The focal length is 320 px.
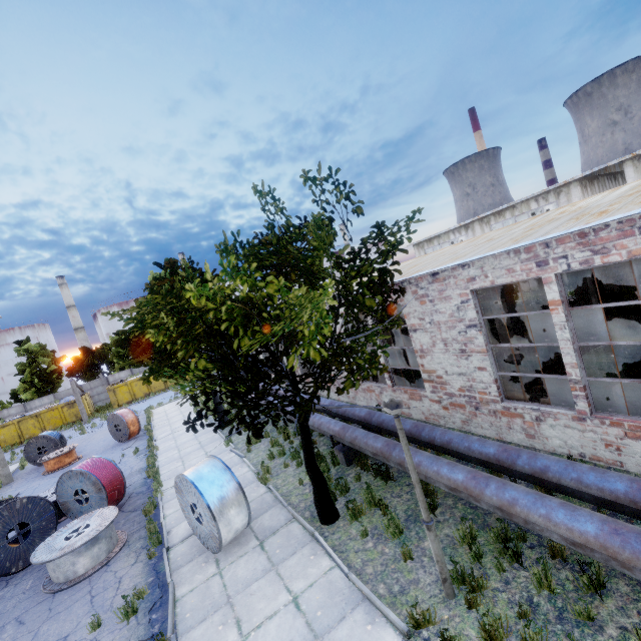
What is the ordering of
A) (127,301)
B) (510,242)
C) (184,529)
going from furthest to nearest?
(127,301) → (184,529) → (510,242)

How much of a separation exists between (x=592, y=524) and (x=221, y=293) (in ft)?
19.1

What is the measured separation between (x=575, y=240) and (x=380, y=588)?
24.2ft

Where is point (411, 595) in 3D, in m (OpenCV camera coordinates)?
(1.53, 4.64, 5.41)

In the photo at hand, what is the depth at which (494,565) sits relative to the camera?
17.6 feet

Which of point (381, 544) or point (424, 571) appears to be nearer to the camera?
point (424, 571)

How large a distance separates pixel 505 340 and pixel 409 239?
340 inches

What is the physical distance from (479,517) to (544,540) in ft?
3.79

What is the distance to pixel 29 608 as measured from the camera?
8.00 m

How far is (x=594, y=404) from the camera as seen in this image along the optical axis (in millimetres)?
6867

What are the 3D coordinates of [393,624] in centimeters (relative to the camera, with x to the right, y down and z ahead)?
(114, 477, 503)

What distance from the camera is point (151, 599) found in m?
7.02

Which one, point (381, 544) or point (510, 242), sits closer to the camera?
point (381, 544)

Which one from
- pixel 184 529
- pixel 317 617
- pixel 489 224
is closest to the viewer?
pixel 317 617

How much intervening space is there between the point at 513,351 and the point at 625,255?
5.98 meters

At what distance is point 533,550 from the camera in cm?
553

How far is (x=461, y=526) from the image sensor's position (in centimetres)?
610

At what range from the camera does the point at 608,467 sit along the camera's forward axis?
268 inches

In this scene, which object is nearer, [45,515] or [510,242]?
[510,242]

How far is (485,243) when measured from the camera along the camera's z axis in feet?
32.4

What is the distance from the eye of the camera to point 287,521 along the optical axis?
26.8 ft

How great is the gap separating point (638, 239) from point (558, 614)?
5939mm

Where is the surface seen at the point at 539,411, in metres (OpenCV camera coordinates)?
(5.29, 2.19, 7.75)
